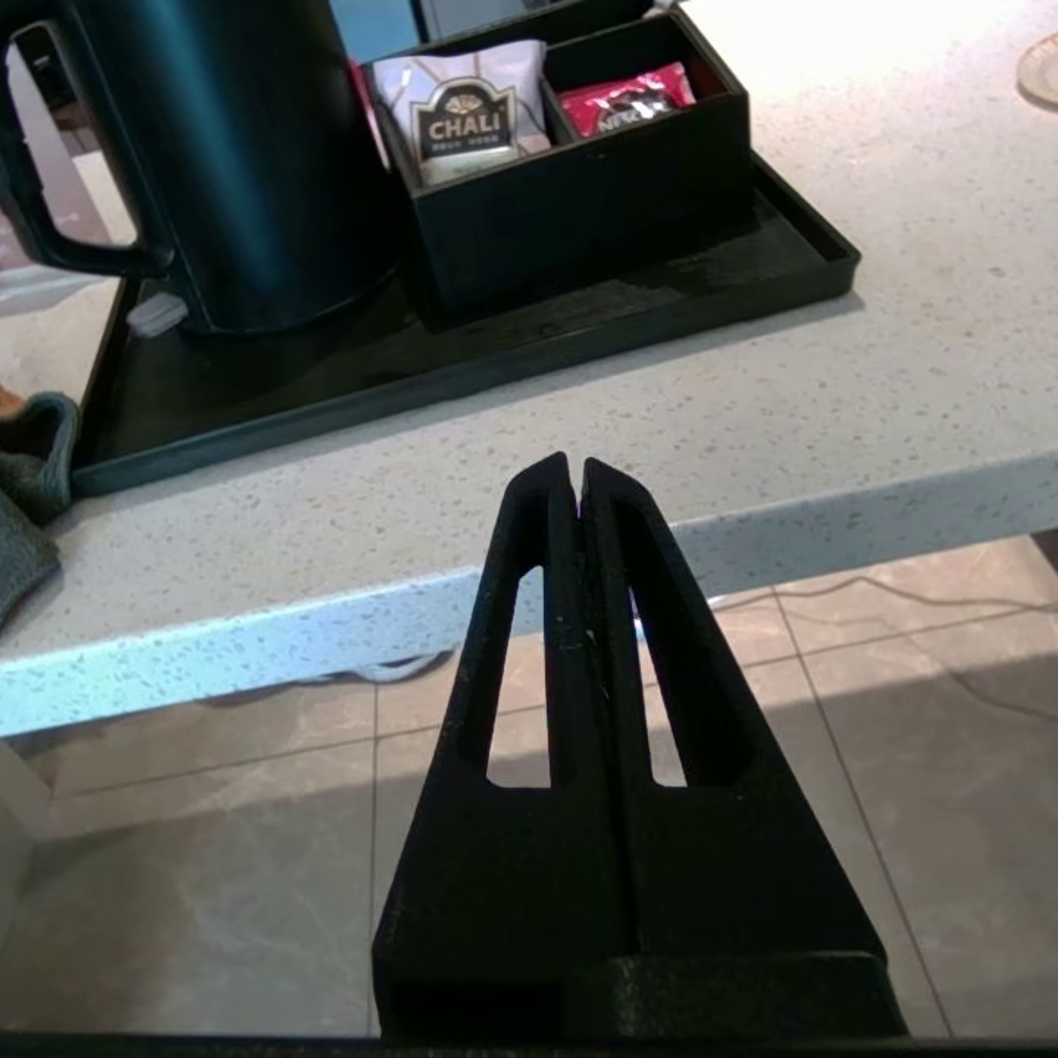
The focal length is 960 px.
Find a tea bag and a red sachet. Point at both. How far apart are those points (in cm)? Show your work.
Tea bag: pixel (463, 97), depth ≈ 48.4 cm
Red sachet: pixel (645, 105), depth ≈ 49.9 cm
Offset in the image plane ≈ 9.5 cm
Depth offset = 49.9 − 48.4 = 1.5 cm
Straight-line distance = √(offset in the image plane² + depth offset²) = √(9.5² + 1.5²) = 9.6 cm
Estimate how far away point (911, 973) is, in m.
1.03
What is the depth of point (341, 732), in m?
1.43
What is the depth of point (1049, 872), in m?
1.08
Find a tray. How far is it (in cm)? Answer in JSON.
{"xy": [202, 398], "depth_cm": 48.0}
